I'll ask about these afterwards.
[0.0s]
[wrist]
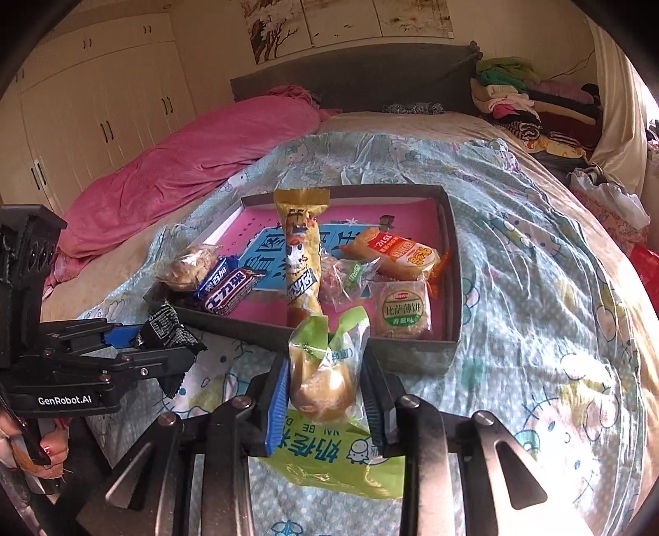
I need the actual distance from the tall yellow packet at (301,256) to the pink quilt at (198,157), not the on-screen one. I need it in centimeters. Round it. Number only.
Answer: 68
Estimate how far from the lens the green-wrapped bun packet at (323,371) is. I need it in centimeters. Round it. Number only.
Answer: 10
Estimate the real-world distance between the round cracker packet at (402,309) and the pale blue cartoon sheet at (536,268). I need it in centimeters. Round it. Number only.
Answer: 16
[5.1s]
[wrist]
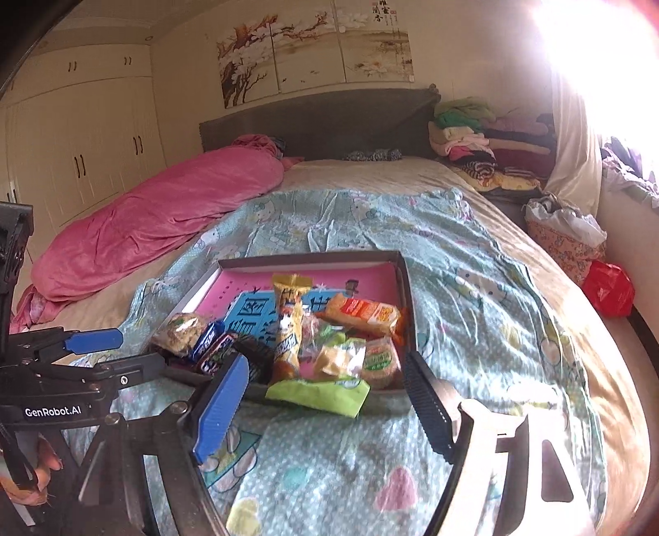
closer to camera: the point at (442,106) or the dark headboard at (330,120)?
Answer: point at (442,106)
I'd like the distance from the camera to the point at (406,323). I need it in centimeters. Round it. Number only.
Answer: 24
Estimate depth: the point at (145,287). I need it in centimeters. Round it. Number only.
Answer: 39
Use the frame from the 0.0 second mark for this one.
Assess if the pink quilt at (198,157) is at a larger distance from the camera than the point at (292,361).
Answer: Yes
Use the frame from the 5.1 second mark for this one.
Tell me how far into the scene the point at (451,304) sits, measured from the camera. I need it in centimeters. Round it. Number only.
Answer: 28
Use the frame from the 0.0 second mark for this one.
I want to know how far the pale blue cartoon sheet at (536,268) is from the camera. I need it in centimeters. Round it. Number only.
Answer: 18
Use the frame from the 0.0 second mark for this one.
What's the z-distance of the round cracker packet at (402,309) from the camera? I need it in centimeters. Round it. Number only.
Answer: 15
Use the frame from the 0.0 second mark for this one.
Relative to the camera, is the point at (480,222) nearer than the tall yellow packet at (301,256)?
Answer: No
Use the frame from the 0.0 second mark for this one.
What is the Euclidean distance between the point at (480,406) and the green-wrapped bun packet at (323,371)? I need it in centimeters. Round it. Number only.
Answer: 11
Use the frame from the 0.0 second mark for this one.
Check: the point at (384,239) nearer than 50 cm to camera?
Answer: Yes
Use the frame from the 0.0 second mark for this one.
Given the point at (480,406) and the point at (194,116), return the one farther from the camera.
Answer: point at (194,116)
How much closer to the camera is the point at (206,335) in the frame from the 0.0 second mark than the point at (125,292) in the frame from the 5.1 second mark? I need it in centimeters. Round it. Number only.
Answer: 23
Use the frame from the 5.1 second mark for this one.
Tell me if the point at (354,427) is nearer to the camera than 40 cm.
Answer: Yes
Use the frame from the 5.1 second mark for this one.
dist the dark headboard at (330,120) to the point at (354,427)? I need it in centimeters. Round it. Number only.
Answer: 210
